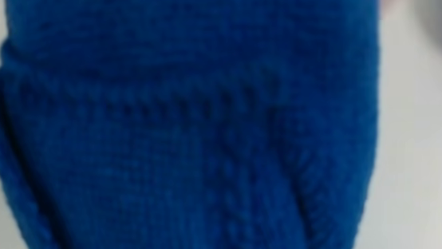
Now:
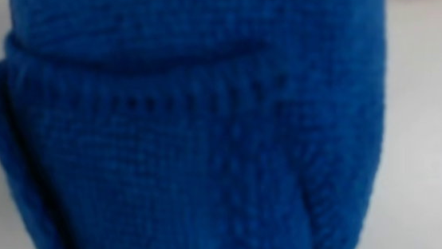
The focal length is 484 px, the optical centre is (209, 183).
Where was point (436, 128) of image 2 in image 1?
out of view
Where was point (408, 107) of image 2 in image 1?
out of view
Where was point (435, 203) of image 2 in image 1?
out of view
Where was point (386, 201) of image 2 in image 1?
out of view
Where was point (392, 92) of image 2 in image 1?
out of view
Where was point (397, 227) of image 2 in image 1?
out of view
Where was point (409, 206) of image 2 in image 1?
out of view
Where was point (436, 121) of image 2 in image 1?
out of view
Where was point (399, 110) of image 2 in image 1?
out of view
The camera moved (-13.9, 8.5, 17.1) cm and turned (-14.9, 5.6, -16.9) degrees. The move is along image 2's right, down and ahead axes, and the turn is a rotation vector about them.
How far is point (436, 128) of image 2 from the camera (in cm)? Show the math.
In image 1: out of view, so can't triangulate
Depth ≈ 23.1 cm
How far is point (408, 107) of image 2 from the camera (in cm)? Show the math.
In image 1: out of view, so can't triangulate
Depth ≈ 22.8 cm
